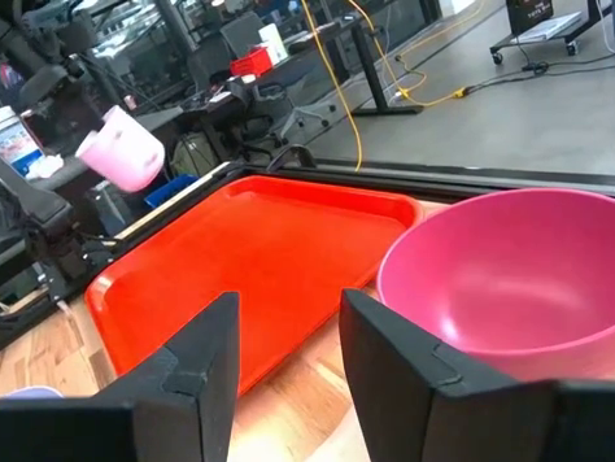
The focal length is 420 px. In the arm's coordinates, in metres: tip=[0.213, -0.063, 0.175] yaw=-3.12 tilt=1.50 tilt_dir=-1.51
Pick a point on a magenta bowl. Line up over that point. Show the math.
Magenta bowl: at (518, 274)
Where the gripper would land: below the picture
Error right in the picture ≈ 0.119 m
Error up in the picture ≈ 0.174 m
Picture right, in the arm's axes = (cos(yaw), sin(yaw)) = (cos(-3.12), sin(-3.12)) = (-1.000, -0.022)
Picture up, in the arm's axes = (-sin(yaw), cos(yaw)) = (0.022, -1.000)
Move = error right × picture right + error up × picture up = 0.119 × (-1.000, -0.022) + 0.174 × (0.022, -1.000) = (-0.115, -0.177) m
Target = tip + move = (0.213, -0.063) + (-0.115, -0.177) = (0.098, -0.240) m
Length of the move = √((-0.115)² + (-0.177)²) = 0.211 m
Already lined up (within 0.02 m)? 0.211 ≥ 0.02, so no
